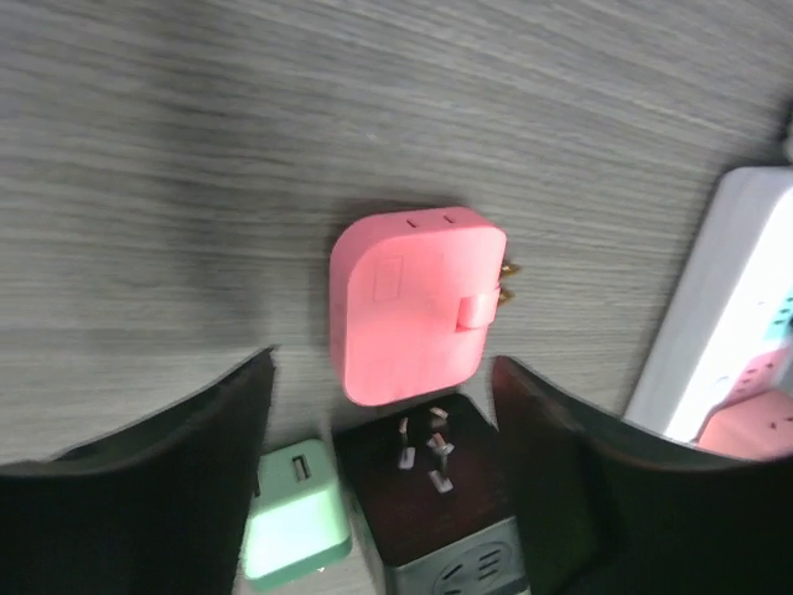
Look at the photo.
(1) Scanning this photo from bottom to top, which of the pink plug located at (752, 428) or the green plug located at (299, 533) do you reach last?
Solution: the pink plug
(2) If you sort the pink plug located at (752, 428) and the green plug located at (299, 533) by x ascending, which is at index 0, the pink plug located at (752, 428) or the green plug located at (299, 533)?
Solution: the green plug
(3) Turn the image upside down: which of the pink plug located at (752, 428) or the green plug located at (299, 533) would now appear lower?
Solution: the pink plug
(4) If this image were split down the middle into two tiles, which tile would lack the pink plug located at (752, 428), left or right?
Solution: left
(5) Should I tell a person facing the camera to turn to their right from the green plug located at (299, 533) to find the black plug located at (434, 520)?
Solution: no
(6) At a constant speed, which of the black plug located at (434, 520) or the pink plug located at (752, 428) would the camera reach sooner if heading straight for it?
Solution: the black plug
